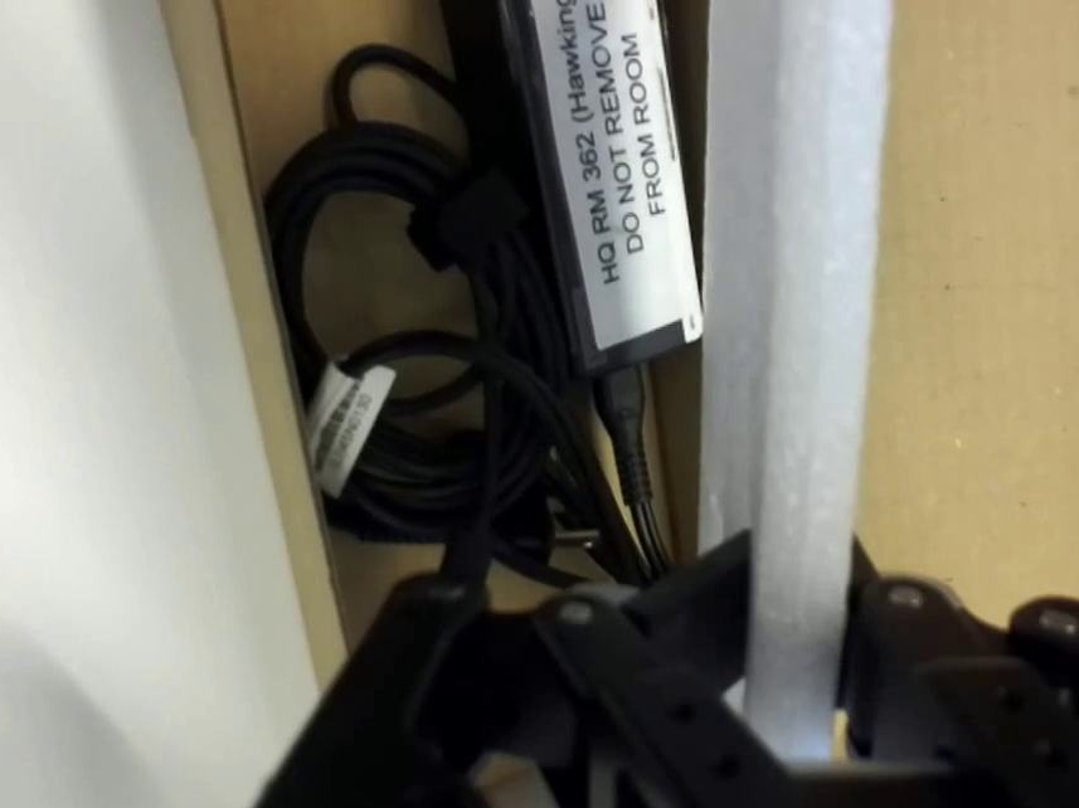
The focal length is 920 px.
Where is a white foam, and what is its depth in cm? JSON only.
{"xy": [829, 290], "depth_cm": 11.3}
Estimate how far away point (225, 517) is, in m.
0.217
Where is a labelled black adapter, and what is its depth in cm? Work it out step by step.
Location: (608, 189)
Edges: (541, 187), (680, 162)
Span in pixels = √((680 − 541)² + (187 − 162)²) = 141 px
Actual span ≈ 3.4 cm
Depth = focal length × actual span ÷ span in pixels = 920 × 3.4 ÷ 141 = 22.2 cm
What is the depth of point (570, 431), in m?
0.231
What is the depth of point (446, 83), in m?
0.232
